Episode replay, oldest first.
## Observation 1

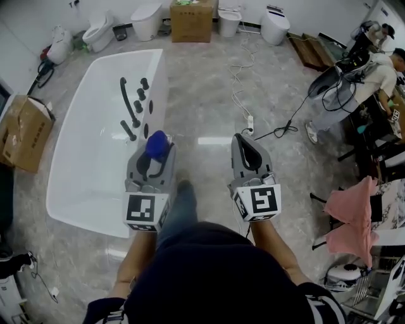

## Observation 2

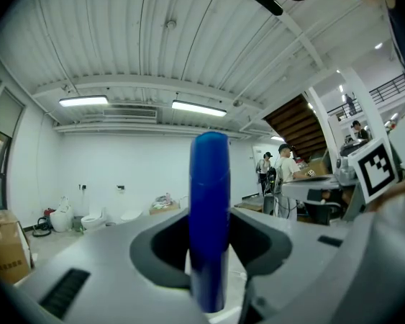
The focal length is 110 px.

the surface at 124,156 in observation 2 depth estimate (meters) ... 2.53
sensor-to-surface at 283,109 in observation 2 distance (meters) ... 2.23
